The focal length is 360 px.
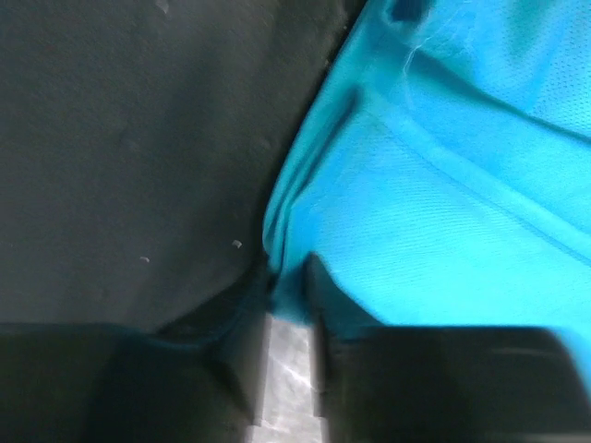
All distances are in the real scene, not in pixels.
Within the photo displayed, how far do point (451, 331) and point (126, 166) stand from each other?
0.120 metres

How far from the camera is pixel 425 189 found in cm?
13.8

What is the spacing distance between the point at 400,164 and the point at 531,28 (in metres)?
0.059

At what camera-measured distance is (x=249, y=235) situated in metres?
0.141

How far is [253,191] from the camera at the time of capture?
133 millimetres

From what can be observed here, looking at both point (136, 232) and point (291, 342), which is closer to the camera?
point (136, 232)

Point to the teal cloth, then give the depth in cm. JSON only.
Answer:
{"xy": [443, 212], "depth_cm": 14.2}

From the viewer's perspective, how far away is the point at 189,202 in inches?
5.19

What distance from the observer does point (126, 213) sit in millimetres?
131

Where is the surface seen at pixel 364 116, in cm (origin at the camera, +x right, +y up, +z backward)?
(2.1, 3.5, -12.4)

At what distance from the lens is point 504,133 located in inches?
5.20

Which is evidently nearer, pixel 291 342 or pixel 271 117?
pixel 271 117

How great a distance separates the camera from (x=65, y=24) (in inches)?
4.12

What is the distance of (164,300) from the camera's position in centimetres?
14.8

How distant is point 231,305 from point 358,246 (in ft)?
0.223

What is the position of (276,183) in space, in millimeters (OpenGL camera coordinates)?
(-10, 13, -132)

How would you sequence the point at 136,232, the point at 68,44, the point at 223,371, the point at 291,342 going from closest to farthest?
1. the point at 223,371
2. the point at 68,44
3. the point at 136,232
4. the point at 291,342

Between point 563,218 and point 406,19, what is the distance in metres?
0.106
